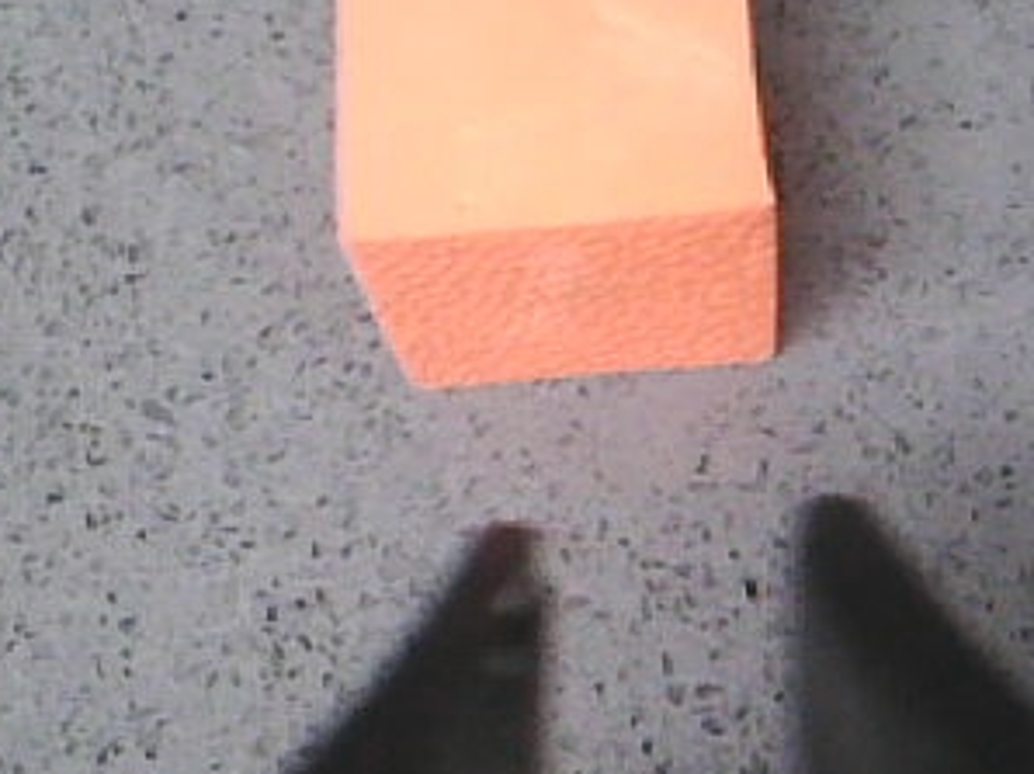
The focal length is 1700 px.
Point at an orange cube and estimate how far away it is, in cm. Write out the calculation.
Pixel: (553, 196)
Edges: (338, 129), (753, 95)
Span in pixels = √((753 − 338)² + (129 − 95)²) = 416 px
Actual span ≈ 5.7 cm
Distance from the camera = focal length × actual span / span in pixels = 1700 × 5.7 / 416 = 23.3 cm
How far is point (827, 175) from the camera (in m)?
0.29
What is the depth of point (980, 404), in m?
0.27
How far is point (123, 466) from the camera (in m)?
0.28
